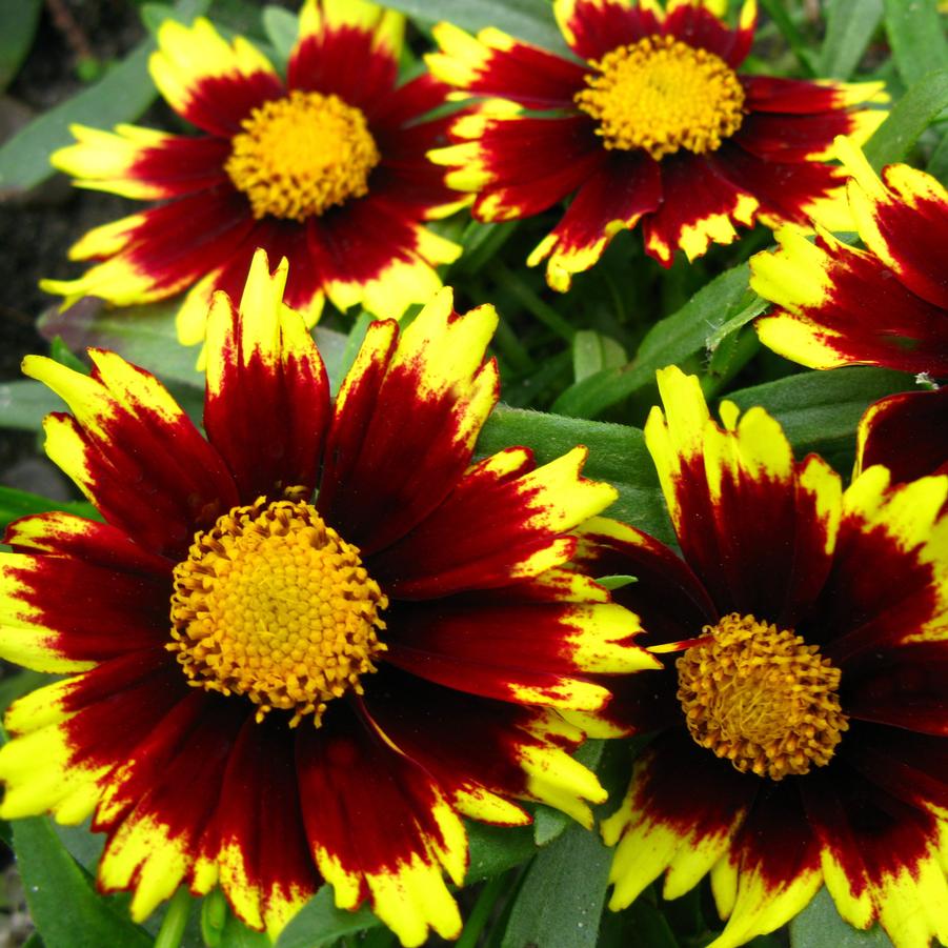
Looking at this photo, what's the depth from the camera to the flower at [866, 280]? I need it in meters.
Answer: about 0.123 meters
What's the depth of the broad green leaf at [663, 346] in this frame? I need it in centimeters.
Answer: about 13.5 centimeters
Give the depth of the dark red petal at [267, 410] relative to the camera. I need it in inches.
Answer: about 4.7 inches
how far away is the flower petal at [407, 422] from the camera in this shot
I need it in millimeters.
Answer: about 119 millimeters
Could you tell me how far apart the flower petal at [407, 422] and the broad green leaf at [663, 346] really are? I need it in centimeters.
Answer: about 2.5 centimeters
